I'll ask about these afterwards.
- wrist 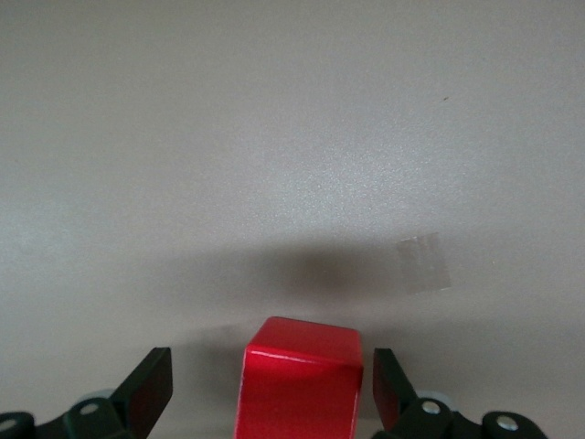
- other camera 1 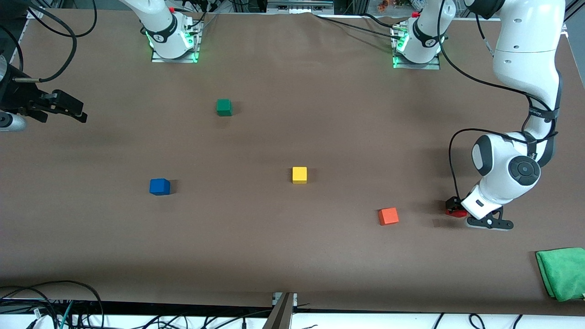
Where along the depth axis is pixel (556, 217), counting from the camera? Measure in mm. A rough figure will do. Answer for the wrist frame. 180 millimetres.
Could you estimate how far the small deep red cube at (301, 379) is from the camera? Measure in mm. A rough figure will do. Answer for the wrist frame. 145 millimetres.
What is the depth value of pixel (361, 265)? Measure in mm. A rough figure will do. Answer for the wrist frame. 189 millimetres.
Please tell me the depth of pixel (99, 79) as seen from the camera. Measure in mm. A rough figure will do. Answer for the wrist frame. 204 millimetres.
